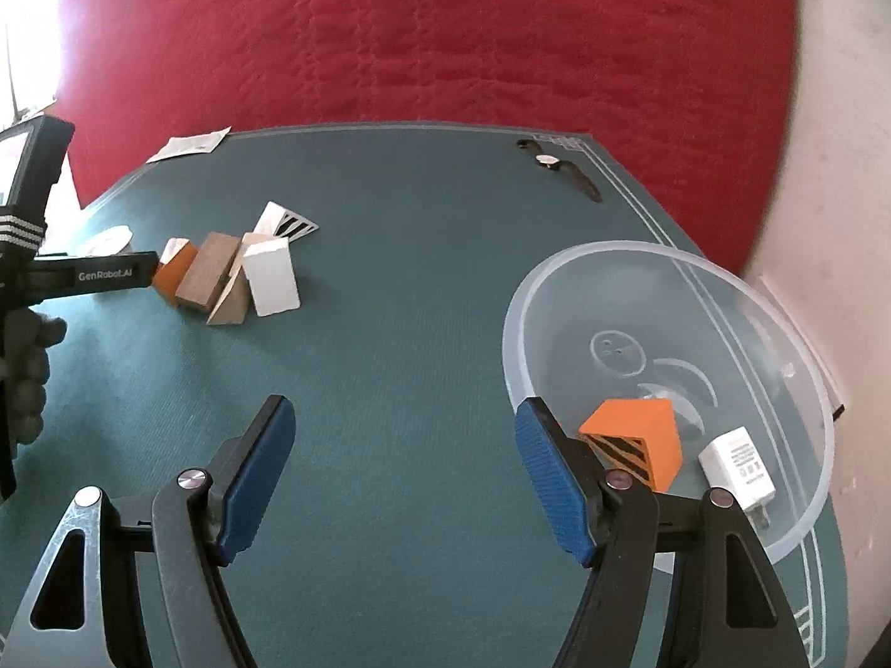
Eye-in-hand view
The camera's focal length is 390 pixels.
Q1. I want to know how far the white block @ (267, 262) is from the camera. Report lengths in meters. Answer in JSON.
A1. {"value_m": 0.232}

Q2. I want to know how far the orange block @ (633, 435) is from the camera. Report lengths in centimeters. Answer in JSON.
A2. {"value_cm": 13.7}

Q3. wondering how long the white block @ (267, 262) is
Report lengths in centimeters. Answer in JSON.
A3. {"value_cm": 4.6}

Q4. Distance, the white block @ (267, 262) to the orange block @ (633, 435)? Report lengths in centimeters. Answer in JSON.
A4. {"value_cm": 22.2}

